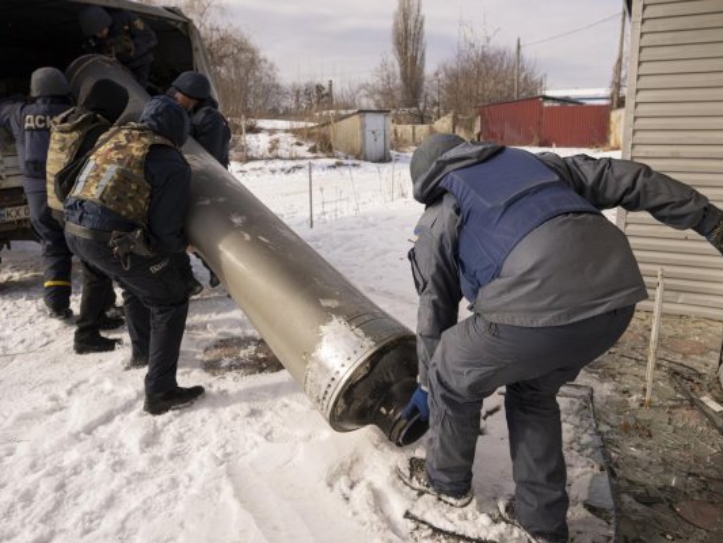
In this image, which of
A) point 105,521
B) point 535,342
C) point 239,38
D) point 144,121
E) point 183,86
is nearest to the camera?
point 535,342

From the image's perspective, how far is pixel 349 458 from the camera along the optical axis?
113 inches

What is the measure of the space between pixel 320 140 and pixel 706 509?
65.2 feet

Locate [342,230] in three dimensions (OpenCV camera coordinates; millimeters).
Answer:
(-241, -523, 7868)

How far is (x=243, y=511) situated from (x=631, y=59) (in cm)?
422

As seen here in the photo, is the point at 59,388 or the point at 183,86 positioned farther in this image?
the point at 183,86

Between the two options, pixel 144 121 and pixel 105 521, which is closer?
pixel 105 521

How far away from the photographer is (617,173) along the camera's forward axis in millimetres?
2326

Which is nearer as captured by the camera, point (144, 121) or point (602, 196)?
point (602, 196)

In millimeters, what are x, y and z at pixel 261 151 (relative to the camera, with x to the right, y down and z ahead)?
(-3282, -3924, 20299)

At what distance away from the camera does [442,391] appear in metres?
2.29

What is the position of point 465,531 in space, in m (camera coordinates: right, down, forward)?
(0.40, 1.00, 2.40)

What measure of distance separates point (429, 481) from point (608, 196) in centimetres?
134

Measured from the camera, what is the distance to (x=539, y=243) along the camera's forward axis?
6.41ft

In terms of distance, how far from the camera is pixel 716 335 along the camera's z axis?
4.53 m

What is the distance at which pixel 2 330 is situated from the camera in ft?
15.2

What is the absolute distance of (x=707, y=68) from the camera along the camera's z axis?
4.45 metres

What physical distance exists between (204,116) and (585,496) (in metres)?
3.69

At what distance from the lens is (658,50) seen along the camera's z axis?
4598 millimetres

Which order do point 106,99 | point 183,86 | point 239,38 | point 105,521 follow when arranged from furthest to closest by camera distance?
point 239,38
point 183,86
point 106,99
point 105,521

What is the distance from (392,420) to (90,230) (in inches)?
70.5

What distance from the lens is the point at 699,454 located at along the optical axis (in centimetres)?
311

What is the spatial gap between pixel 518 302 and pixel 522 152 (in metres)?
0.58
